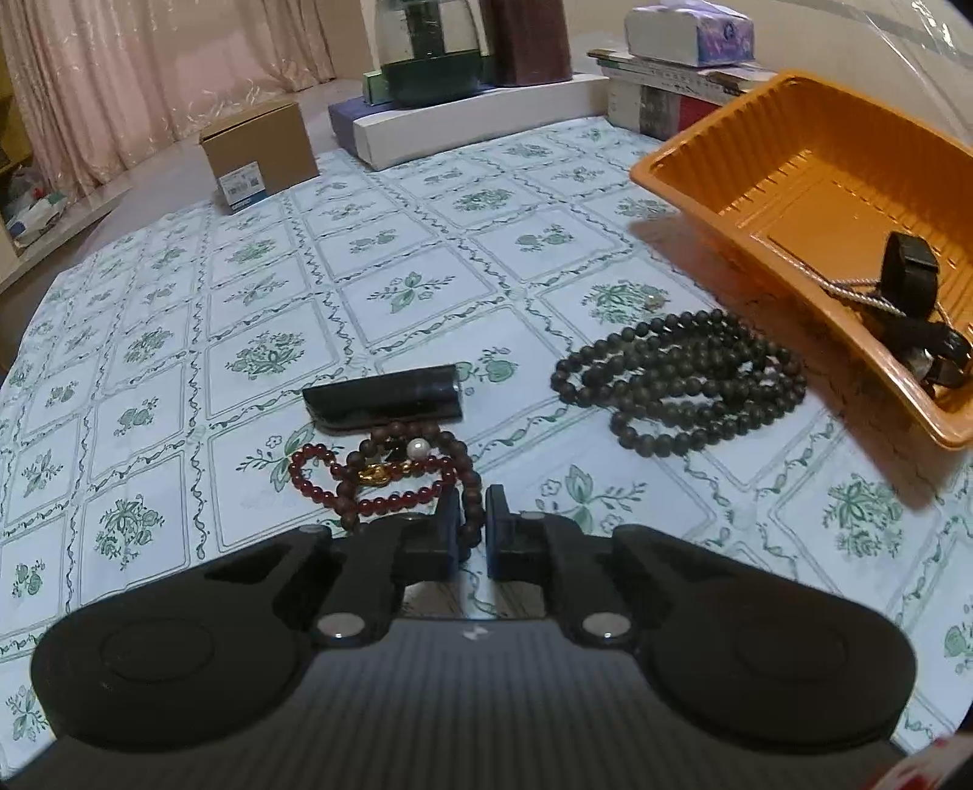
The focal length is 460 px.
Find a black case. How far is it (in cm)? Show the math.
Pixel: (387, 398)
Edge pixels: (379, 375), (386, 424)
Size in the image = √((386 - 379)² + (424 - 375)²) = 49 px
Physical size ≈ 2.2 cm
Distance from the camera = focal length · physical size / size in the image = 460 · 2.2 / 49 = 20.7 cm
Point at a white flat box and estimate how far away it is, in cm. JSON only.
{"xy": [475, 125], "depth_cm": 48.2}
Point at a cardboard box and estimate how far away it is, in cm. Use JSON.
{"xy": [259, 155], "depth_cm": 44.1}
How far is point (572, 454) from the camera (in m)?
0.18
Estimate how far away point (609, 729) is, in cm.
4.0
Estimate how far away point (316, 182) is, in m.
0.48
